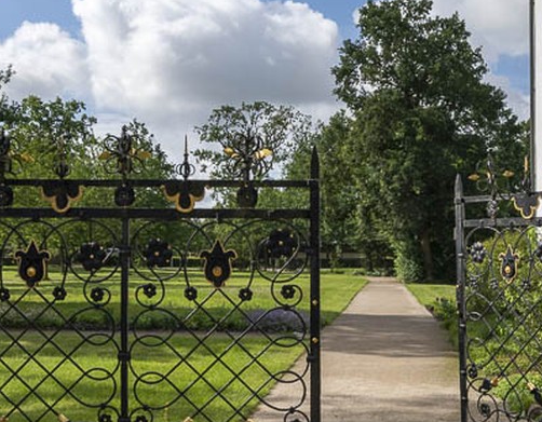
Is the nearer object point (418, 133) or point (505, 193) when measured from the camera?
point (505, 193)

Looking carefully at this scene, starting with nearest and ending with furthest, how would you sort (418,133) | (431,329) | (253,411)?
(253,411) < (431,329) < (418,133)

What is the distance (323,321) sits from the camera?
16.0 meters

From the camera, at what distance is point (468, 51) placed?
36.4 meters

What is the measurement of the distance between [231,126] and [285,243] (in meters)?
51.4

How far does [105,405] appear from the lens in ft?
11.9

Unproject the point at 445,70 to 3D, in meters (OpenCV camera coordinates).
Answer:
(8.03, -6.45, 35.78)

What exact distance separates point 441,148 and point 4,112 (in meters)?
21.9

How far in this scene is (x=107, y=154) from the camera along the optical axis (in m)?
3.48

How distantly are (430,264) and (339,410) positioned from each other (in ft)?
98.4

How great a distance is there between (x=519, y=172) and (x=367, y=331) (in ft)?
66.6

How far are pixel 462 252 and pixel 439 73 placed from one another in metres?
32.3

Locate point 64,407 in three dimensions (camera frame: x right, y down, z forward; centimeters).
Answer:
(-201, 193, 787)

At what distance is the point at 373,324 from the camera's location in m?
16.5

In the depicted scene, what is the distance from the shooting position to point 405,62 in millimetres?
35832

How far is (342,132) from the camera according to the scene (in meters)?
41.0

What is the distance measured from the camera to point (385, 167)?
1407 inches

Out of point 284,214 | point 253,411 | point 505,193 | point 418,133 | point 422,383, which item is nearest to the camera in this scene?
point 284,214

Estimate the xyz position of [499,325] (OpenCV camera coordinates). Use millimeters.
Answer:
(1511, 757, 5093)

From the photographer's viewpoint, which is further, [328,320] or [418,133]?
[418,133]

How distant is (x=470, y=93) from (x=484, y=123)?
1.74 m

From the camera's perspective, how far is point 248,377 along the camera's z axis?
10.0 m
